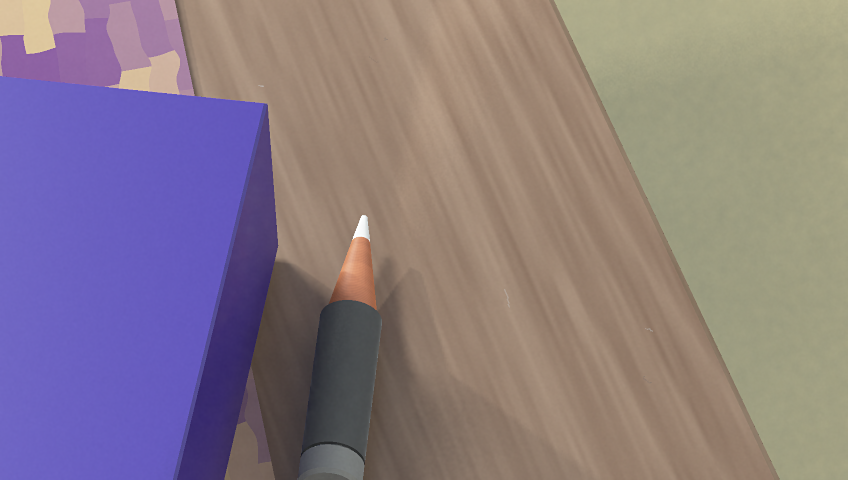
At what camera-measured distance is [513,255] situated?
0.979 m

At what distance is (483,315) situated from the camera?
3.169 feet

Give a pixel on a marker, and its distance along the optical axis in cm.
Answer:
[343,372], 93.3 cm

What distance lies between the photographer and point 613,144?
3.295ft

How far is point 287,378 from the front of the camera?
3.128 feet

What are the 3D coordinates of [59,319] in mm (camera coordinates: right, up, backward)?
(-90, -20, -889)

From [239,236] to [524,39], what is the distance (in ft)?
0.497

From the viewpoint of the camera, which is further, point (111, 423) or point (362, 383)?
point (362, 383)

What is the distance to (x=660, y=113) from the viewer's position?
2.270 meters

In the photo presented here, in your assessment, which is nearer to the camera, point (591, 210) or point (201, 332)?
point (201, 332)

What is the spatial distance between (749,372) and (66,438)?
4.275 ft

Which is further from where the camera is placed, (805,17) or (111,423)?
(805,17)

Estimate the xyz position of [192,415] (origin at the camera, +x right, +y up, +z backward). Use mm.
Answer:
(-56, -43, -870)

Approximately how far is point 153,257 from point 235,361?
0.138 feet

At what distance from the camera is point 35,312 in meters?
0.890

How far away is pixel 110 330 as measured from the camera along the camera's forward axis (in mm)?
886

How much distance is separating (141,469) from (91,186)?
0.299 feet

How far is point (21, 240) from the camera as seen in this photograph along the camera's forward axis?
35.63 inches
